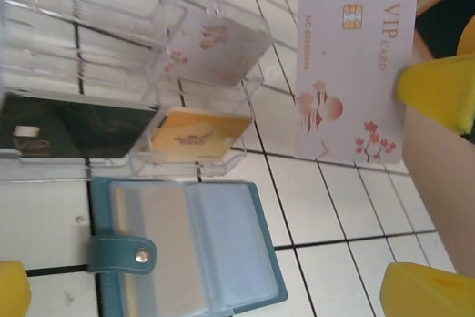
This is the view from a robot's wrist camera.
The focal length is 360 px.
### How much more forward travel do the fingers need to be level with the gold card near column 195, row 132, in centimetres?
18.5

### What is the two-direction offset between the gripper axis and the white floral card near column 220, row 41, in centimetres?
right: 1.2, then up: 2.5

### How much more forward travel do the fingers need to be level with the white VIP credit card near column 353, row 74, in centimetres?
10.9

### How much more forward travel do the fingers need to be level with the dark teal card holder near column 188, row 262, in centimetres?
12.1

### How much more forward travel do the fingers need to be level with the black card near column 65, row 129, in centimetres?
12.7

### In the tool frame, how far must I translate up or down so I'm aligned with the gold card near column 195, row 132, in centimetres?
down: 4.0

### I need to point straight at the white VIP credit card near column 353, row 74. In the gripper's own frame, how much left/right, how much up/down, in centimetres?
right: 7.5, then up: 2.5

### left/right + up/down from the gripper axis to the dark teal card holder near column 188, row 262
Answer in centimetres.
left: 1.0, then down: 11.2

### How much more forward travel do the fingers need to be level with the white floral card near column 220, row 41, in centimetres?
20.4

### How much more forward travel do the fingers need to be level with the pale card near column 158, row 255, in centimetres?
11.4

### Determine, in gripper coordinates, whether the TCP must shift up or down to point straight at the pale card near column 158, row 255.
down

